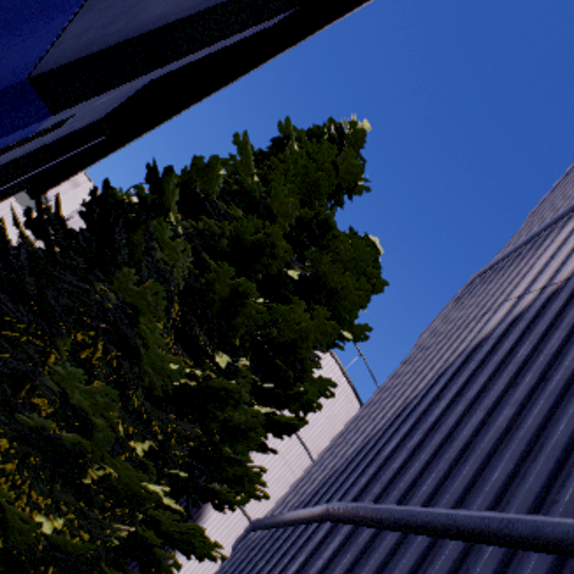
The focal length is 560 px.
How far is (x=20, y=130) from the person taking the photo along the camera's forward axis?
25.9 feet

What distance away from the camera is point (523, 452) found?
1927 millimetres

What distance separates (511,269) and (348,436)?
71.7 inches

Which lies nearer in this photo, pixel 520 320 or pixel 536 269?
pixel 520 320

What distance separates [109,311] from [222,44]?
538 cm

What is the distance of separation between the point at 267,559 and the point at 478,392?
1.42 m

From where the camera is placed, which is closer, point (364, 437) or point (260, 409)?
point (364, 437)

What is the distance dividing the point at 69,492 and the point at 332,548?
11.2 meters

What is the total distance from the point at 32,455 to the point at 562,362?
10.4 meters

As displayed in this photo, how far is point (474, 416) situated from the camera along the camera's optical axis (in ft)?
7.98

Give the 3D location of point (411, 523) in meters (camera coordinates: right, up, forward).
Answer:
(0.48, -0.90, 2.02)

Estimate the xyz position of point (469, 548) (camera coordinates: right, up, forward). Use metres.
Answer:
(0.59, -0.85, 1.70)

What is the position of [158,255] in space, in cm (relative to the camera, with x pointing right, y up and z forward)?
(-242, 57, 1156)

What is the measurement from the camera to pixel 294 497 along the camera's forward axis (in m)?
3.69

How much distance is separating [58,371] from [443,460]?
8.03m

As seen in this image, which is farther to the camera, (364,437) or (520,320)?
(364,437)

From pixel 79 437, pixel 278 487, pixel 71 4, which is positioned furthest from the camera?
pixel 278 487

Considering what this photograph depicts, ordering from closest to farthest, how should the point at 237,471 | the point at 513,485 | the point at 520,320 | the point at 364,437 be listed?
the point at 513,485
the point at 520,320
the point at 364,437
the point at 237,471

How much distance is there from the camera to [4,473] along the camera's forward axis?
9939 mm

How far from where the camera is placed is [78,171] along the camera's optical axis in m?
22.4

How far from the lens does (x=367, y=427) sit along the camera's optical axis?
12.0 ft

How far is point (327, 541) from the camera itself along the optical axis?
2.44 metres

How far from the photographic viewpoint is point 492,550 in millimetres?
1615
